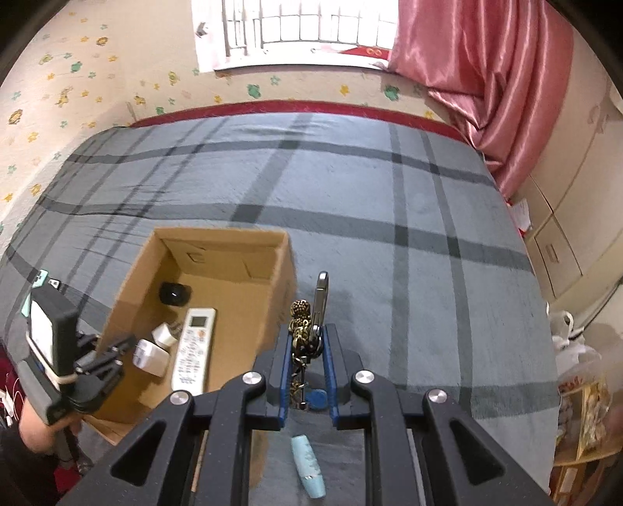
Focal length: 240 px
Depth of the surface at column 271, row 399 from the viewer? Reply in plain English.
The camera sees the surface at column 271, row 399 at a depth of 6.9 cm.
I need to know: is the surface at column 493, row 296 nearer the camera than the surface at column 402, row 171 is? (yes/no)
Yes.
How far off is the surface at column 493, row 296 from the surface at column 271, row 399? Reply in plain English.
The vector from the surface at column 271, row 399 to the surface at column 493, row 296 has a length of 45.2 cm.
